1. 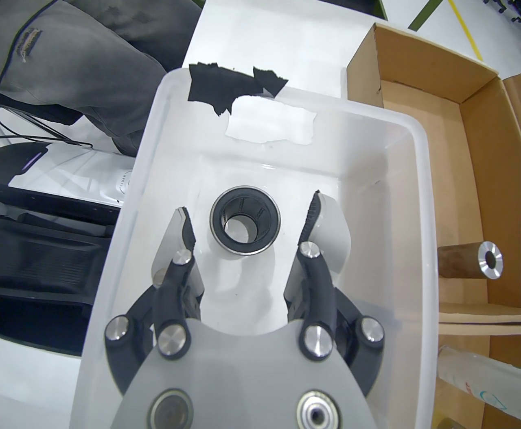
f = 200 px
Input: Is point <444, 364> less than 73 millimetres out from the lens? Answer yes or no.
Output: no
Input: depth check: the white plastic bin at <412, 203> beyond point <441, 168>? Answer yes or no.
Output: no
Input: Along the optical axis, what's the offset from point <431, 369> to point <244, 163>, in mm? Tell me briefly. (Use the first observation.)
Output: Taking point <431, 369> as the reference, point <244, 163> is farther away by 125 millimetres.
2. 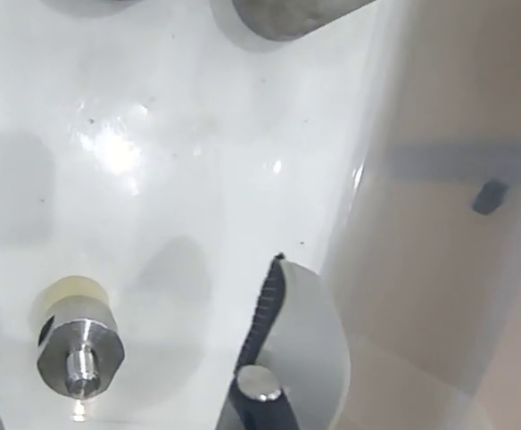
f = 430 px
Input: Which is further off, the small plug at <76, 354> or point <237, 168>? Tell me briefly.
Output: Comparing point <237, 168> and the small plug at <76, 354>, the more distant object is point <237, 168>.
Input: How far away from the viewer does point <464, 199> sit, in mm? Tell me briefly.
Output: The camera sees point <464, 199> at a depth of 149 millimetres.
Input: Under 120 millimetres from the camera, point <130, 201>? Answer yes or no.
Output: no
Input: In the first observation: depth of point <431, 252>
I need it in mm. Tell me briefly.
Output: Looking through the camera, point <431, 252> is about 122 millimetres away.
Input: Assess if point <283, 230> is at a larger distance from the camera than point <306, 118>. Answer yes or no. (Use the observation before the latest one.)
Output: yes
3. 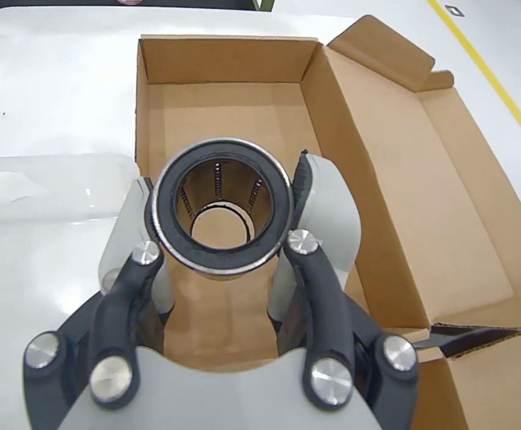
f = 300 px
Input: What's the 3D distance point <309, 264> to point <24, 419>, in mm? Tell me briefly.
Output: The distance separating point <309, 264> and point <24, 419> is roughly 276 millimetres.
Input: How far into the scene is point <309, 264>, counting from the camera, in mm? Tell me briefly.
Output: The distance from the camera to point <309, 264> is 87 millimetres.
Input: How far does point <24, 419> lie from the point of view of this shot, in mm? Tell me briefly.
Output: Measured from the camera, point <24, 419> is 218 millimetres away.
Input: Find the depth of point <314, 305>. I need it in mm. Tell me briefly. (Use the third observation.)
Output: Point <314, 305> is at a depth of 78 millimetres.
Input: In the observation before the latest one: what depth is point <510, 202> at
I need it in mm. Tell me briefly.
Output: The camera sees point <510, 202> at a depth of 136 millimetres.
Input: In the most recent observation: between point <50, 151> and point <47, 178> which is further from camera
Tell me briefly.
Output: Out of point <50, 151> and point <47, 178>, the one further from the camera is point <50, 151>.
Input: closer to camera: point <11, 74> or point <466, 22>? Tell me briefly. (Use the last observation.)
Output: In the comparison between point <11, 74> and point <466, 22>, the closer to the camera is point <11, 74>.
